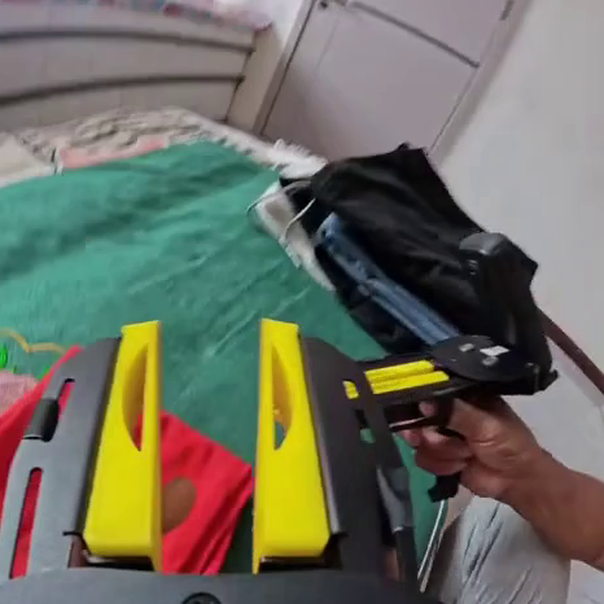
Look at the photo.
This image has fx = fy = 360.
I'd like to know the distance between pixel (99, 507) and pixel (66, 214).
A) 4.2 m B) 1.2 m C) 0.7 m D) 2.3 m
C)
Distance of pixel (307, 223) from camera < 0.4 m?
A) Yes B) No
B)
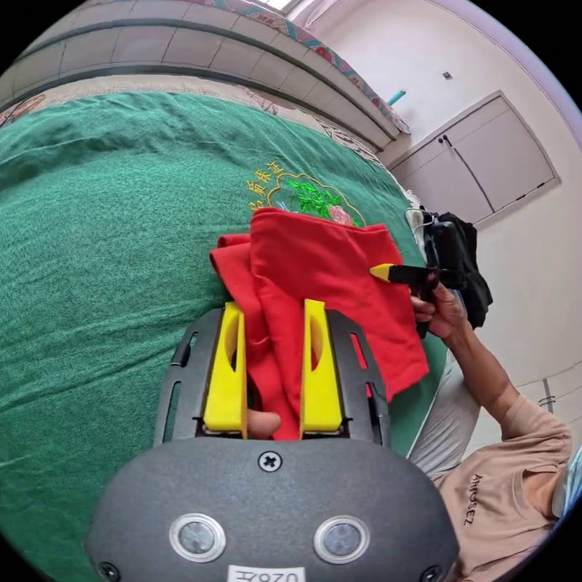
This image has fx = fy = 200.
I'd like to know the distance between pixel (438, 356) and pixel (314, 156).
A) 0.5 m B) 0.7 m
B)
Distance of pixel (378, 457) from camera < 0.03 m?
A) Yes B) No
B)
